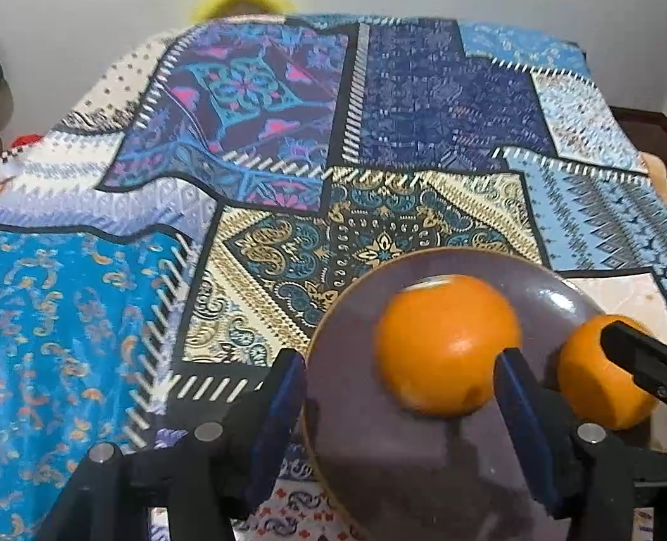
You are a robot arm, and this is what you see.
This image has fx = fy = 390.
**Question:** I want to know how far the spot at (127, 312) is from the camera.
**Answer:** 200 millimetres, roughly.

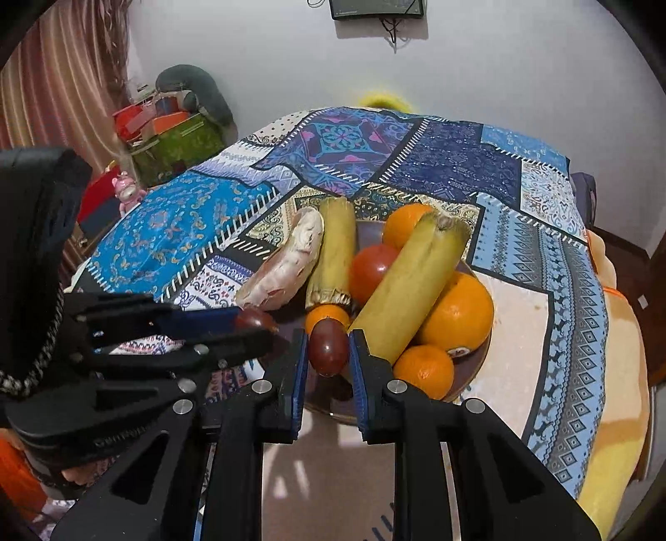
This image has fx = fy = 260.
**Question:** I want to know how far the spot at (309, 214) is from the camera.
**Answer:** 200 millimetres, roughly.

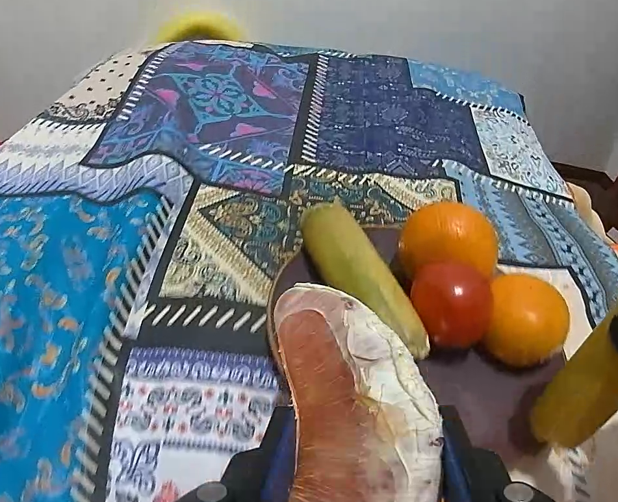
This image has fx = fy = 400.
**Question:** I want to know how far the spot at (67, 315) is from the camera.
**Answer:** 209 millimetres, roughly.

